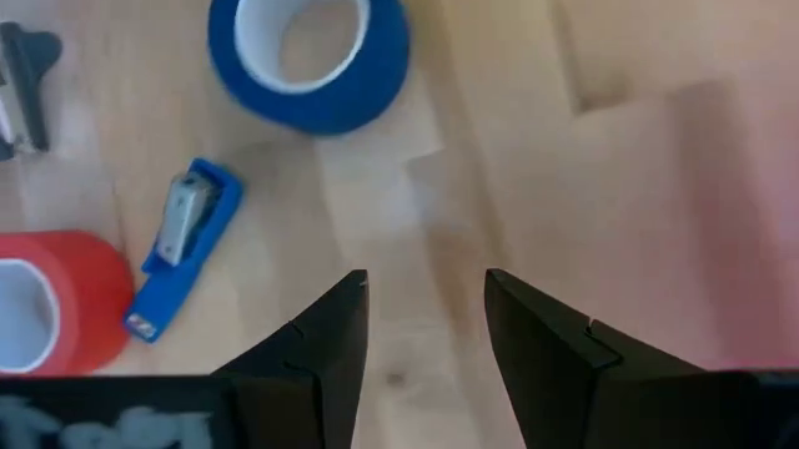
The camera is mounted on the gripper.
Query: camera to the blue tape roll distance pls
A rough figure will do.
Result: 5 inches
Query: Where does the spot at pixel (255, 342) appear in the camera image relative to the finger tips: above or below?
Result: below
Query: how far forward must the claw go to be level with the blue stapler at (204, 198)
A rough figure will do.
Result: 2 inches
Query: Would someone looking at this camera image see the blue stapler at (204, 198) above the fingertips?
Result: yes
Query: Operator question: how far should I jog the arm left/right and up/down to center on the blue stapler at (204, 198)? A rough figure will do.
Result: left: 3 inches / up: 0 inches
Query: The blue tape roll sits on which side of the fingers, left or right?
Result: left
